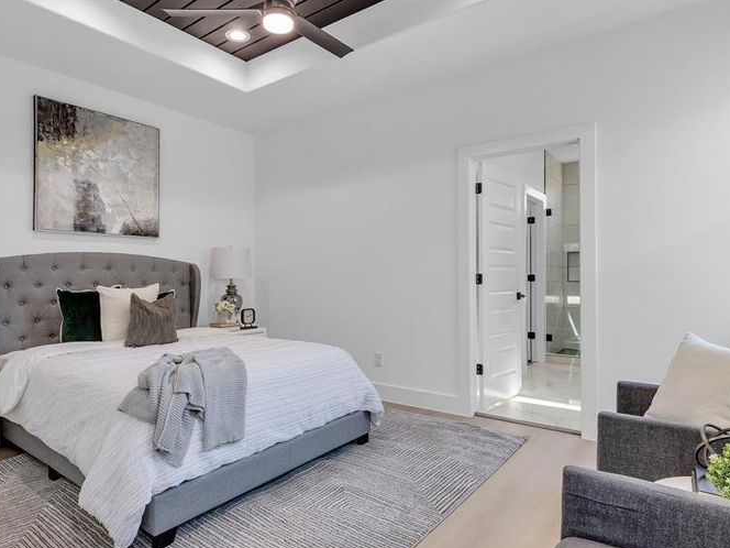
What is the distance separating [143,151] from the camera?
13.3ft

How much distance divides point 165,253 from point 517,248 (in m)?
3.25

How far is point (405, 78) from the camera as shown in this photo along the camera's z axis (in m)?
3.88

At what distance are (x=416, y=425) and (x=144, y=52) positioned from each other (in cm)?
324

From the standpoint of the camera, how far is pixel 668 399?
1.96 meters

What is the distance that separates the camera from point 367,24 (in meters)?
3.26

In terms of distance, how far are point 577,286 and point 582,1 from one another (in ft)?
14.4

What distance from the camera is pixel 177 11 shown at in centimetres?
229

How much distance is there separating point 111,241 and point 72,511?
2269 millimetres

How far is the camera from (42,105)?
337 cm

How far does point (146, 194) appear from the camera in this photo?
13.3ft

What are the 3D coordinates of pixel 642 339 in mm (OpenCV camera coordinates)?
(1718, 410, 3209)

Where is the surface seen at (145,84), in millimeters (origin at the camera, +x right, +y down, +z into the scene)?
(-1753, -1508, 3760)

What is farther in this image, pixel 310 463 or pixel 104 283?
pixel 104 283

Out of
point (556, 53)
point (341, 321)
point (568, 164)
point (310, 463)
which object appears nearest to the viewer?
point (310, 463)

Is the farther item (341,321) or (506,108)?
(341,321)

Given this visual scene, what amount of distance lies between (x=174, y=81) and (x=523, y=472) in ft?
12.0

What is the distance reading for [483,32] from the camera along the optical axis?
125 inches

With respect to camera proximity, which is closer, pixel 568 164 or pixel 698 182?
pixel 698 182

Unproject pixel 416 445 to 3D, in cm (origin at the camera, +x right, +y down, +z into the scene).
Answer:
(32, 111, 319)

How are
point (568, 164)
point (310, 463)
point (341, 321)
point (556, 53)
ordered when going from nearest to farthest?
1. point (310, 463)
2. point (556, 53)
3. point (341, 321)
4. point (568, 164)

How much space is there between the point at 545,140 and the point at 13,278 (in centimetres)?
379

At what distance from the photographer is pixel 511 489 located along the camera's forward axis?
104 inches
